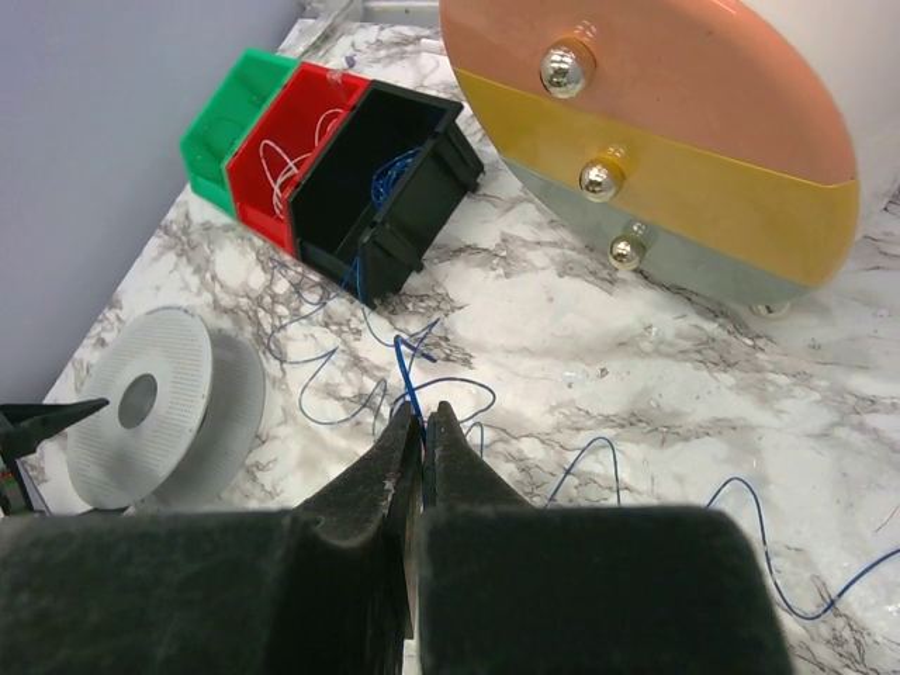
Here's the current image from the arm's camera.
[INFO] the spool depth (from camera): 49.5 centimetres
[INFO] measured distance the spool at (x=183, y=383) to the black bin at (x=339, y=228): 20.7 centimetres
[INFO] breadth of the black bin: 13.1 centimetres
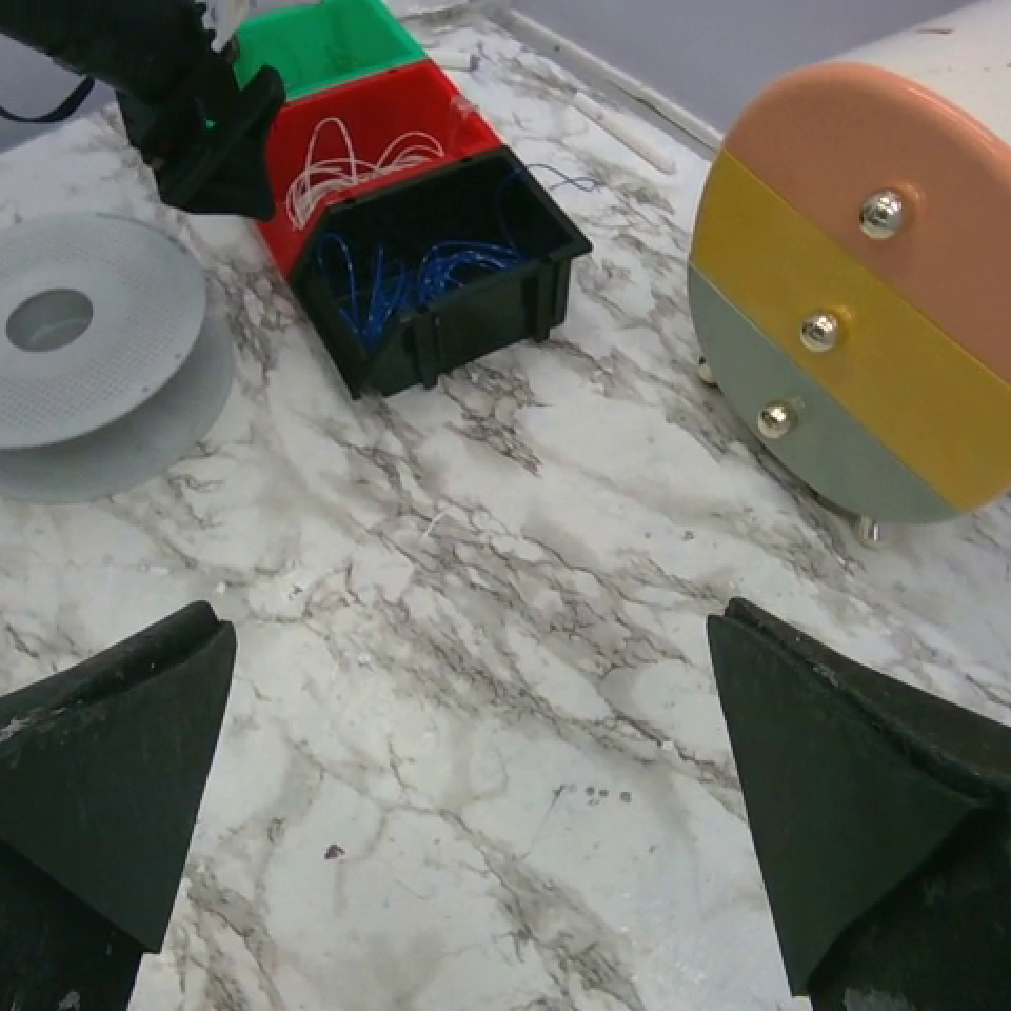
[INFO] the black bin depth (from camera): 59.3 centimetres
[INFO] measured distance the black bin at (x=369, y=258) to the perforated wide flange at (x=51, y=327): 21.7 centimetres
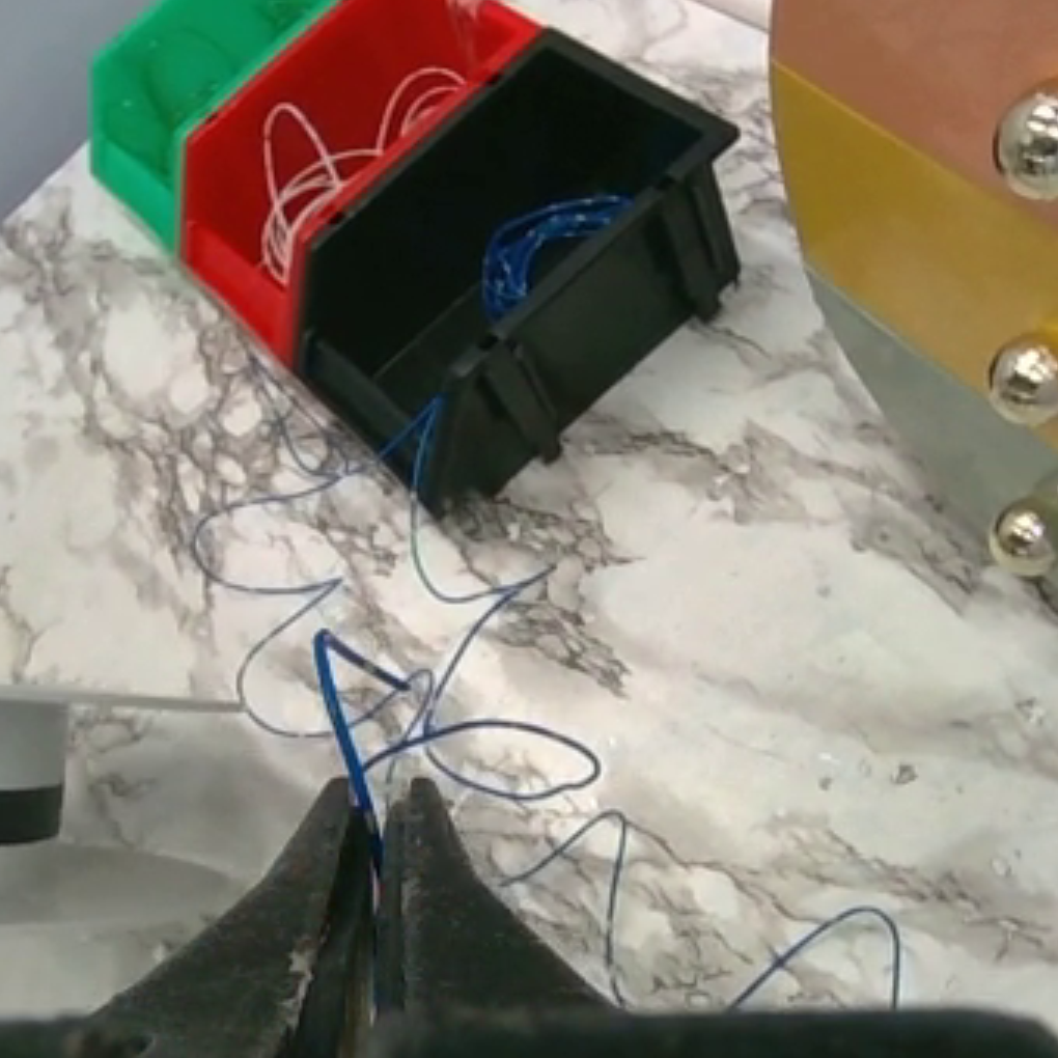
[INFO] the black bin at (x=396, y=331) depth (from camera): 56.4 centimetres
[INFO] measured distance the red bin at (x=412, y=42) to the black bin at (x=396, y=331): 16.0 centimetres
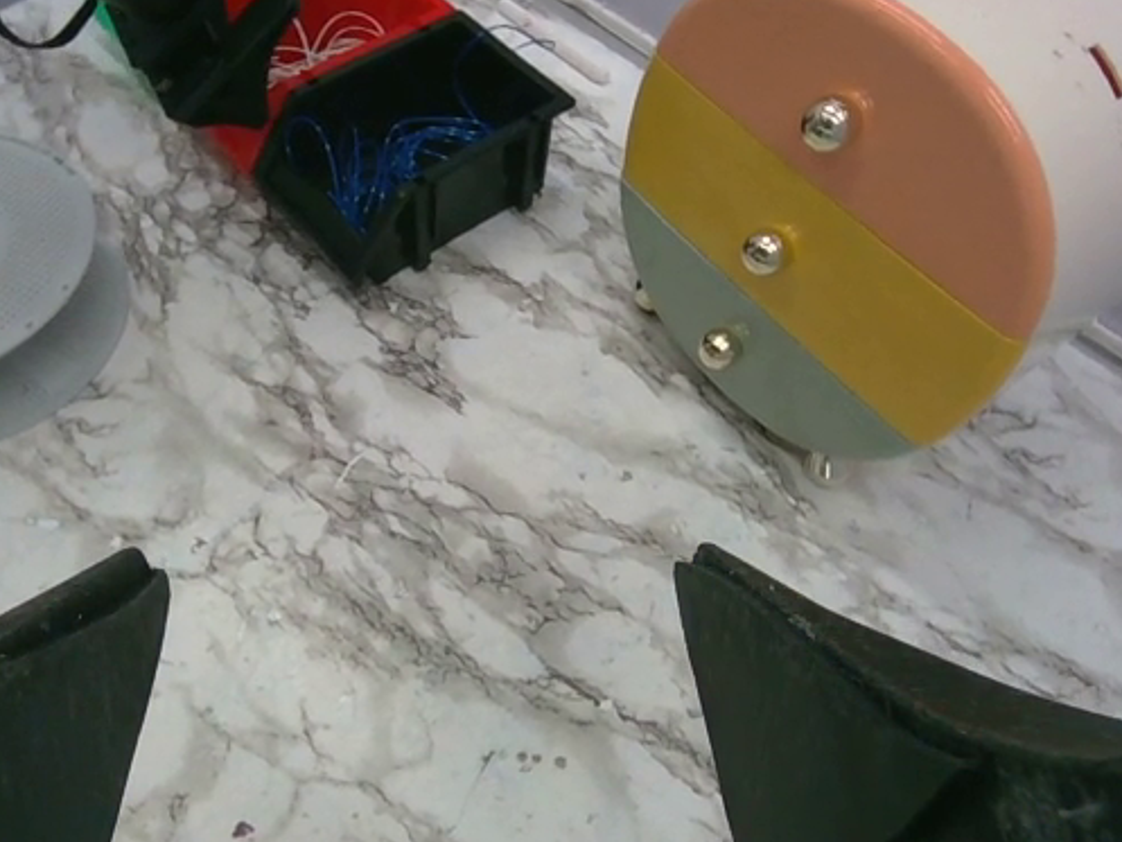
[INFO] the black bin depth (from camera): 61.6 centimetres
